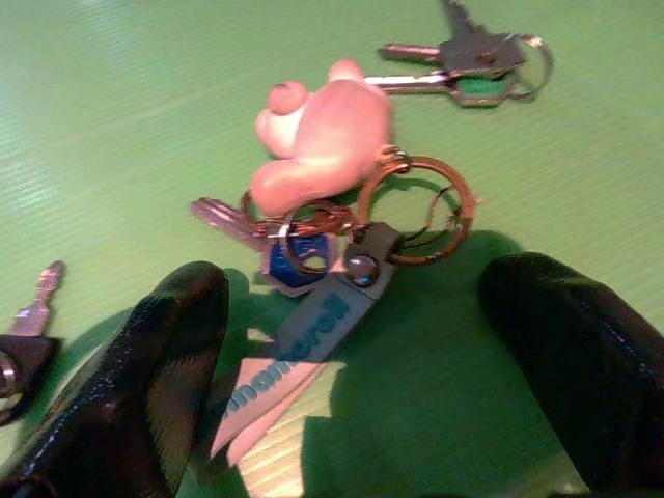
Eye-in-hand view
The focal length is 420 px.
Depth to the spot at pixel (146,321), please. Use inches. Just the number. 2.8
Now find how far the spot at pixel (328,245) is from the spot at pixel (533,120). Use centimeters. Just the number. 7.7
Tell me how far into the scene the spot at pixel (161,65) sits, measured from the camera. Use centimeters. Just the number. 14.7
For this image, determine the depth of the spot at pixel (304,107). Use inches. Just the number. 4.3
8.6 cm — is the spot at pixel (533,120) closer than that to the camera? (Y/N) N
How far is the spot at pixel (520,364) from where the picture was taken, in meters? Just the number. 0.091
